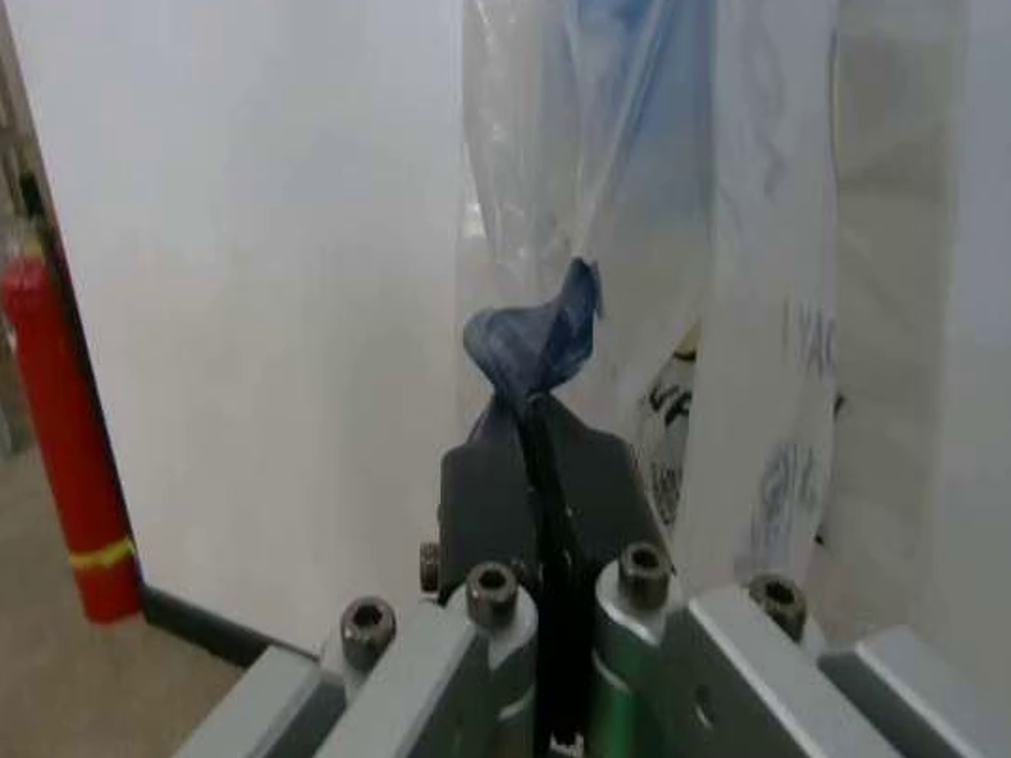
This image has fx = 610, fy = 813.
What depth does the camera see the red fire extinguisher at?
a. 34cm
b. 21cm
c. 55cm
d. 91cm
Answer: d.
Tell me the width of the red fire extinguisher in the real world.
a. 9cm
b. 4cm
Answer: a.
